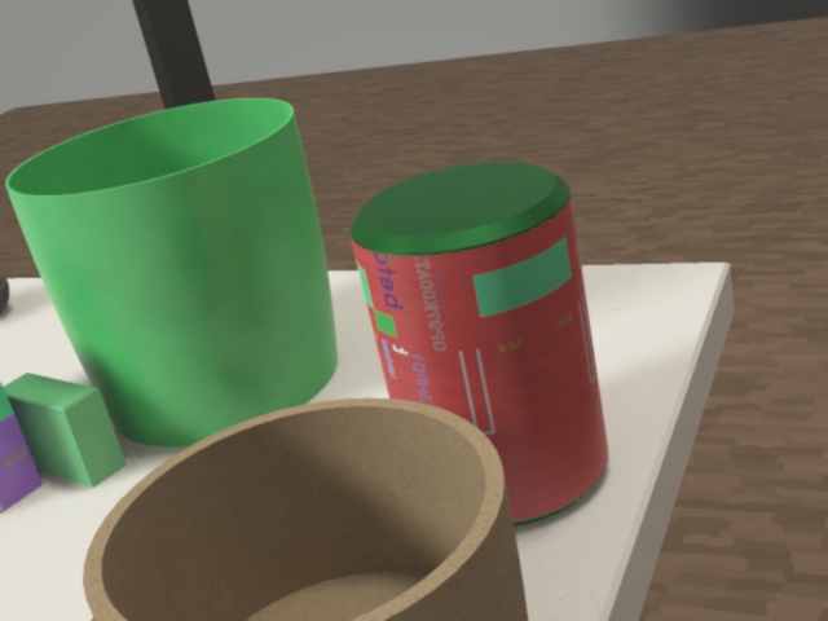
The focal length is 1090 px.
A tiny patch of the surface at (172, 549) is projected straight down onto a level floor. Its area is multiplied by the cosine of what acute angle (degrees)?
89 degrees.
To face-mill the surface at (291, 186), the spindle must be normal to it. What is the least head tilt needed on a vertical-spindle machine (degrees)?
89 degrees.
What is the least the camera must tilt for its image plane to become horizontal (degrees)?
66 degrees.
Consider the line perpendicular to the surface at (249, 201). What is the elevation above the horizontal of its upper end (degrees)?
1 degree.
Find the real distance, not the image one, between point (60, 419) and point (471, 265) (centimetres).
21 cm.
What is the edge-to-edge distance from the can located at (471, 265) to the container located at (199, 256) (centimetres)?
7 cm.
